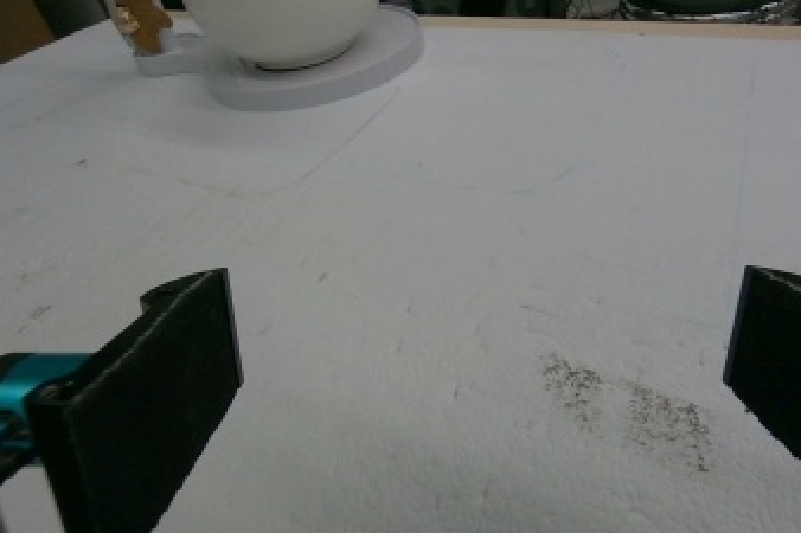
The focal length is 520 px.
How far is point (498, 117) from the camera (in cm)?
29.2
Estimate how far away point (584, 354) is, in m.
0.169
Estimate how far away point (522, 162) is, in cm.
25.5
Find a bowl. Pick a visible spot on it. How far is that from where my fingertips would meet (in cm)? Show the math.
Where the fingertips would meet: at (466, 296), depth ≈ 11.2 cm
Bowl: at (285, 24), depth ≈ 31.6 cm
Forward = object depth − fingertip depth = 31.6 − 11.2 = 20.4 cm
Right of the fingertips ≈ -9.5 cm
Down from the fingertips ≈ -15.5 cm
Straight-line distance = √(forward² + right² + down²) = √(20.4² + (-9.5)² + (-15.5)²) = 27.3 cm
